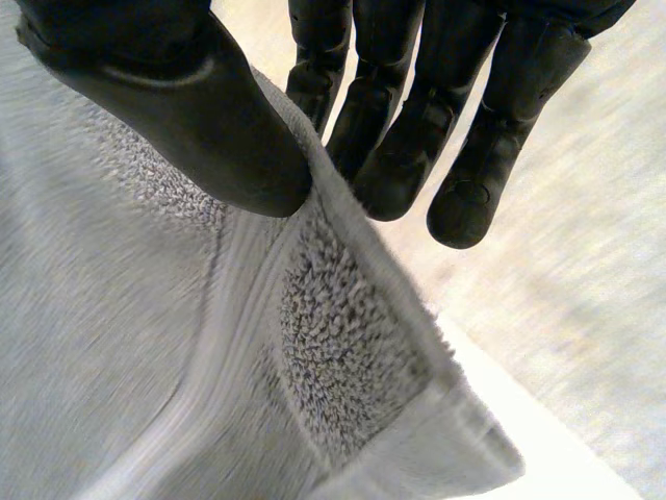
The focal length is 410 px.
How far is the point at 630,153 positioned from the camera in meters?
0.520

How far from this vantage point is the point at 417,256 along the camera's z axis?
71.5 cm

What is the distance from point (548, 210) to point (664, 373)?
25.8 centimetres

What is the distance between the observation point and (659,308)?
20.81 inches

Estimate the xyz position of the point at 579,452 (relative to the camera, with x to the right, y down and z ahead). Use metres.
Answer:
(0.362, 0.299, 0.588)

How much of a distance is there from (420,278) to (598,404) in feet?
1.036

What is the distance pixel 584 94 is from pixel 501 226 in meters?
0.207

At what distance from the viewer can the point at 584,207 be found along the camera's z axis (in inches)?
22.01

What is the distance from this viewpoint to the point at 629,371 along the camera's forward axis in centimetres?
55.9

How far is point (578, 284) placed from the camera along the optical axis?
578 millimetres

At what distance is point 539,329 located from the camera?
0.617 m

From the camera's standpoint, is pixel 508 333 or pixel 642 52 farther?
pixel 508 333

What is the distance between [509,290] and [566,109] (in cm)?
27.0

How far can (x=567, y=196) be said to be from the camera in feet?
1.866

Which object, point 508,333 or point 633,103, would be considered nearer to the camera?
point 633,103

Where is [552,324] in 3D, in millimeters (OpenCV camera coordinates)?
(332, 116, 607)

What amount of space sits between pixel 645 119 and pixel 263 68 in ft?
2.195

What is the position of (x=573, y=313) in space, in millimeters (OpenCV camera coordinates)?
(353, 96, 587)

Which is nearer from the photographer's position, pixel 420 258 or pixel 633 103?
pixel 633 103

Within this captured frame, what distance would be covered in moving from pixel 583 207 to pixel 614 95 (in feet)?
0.481

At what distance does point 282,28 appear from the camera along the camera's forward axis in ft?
2.647
